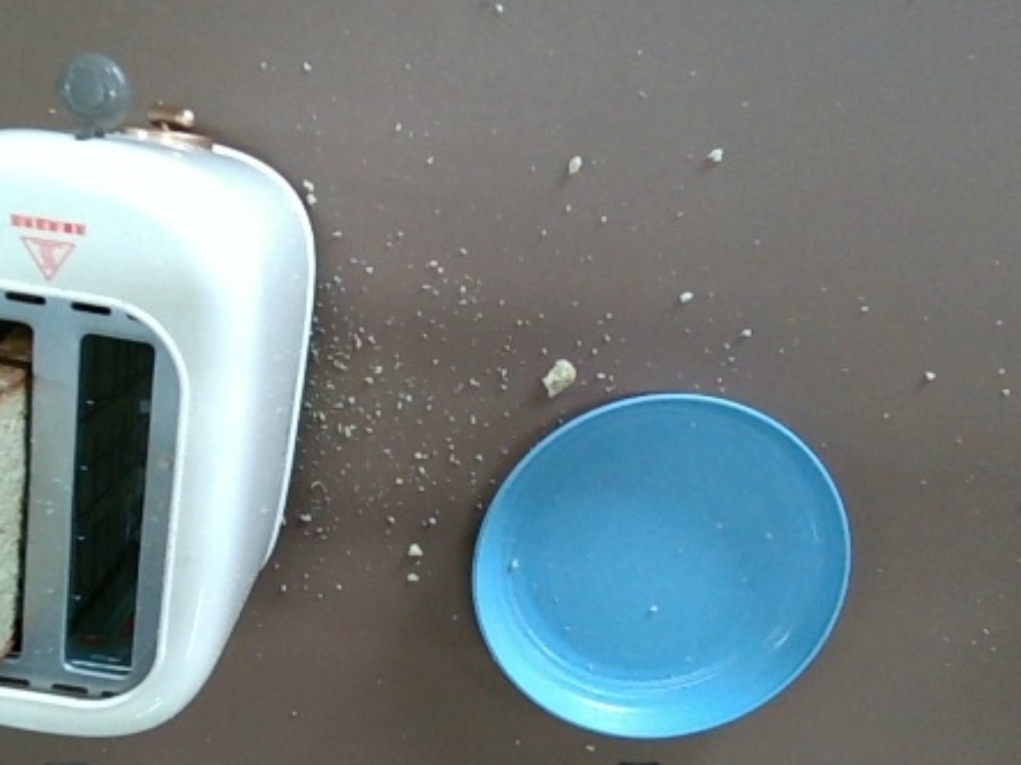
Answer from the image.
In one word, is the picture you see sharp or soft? Soft
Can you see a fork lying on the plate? No, there is no fork on the plate.
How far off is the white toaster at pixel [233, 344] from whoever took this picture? Its depth is about 11.8 in.
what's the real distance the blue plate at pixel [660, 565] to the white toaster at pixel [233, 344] About 11.3 in.
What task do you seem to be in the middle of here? Cleaning up crumbs or making toast
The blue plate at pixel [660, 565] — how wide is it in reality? Probably around 7.8 in.
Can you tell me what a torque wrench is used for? A torque wrench is used to tighten a nut or bolt to a specific torque.
